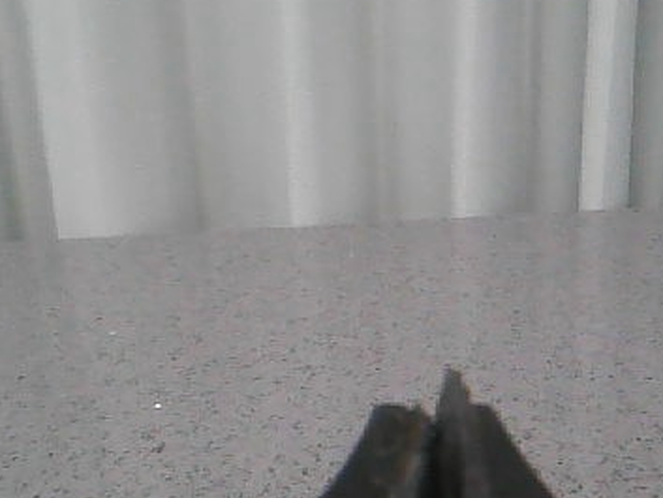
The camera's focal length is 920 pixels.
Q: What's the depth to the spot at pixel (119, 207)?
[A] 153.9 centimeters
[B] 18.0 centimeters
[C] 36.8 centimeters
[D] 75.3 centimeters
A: D
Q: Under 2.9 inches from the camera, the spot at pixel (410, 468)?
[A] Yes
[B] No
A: B
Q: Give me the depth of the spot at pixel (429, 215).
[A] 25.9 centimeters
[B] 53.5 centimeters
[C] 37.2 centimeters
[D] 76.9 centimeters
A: D
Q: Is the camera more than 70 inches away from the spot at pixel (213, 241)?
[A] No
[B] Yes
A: A
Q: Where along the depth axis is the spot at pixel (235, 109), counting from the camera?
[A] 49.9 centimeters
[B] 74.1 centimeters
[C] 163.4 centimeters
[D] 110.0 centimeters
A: B
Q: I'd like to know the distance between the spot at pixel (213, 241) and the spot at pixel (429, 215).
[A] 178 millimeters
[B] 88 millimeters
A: A
